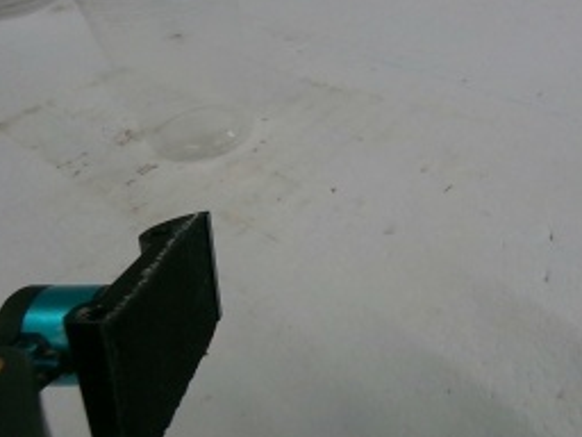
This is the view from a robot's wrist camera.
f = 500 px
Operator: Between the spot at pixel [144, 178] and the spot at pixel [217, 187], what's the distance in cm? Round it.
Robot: 3
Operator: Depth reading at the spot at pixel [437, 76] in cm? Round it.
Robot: 25
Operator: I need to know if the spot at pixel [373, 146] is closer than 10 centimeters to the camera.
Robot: No
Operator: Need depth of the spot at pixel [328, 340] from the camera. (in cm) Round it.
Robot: 14
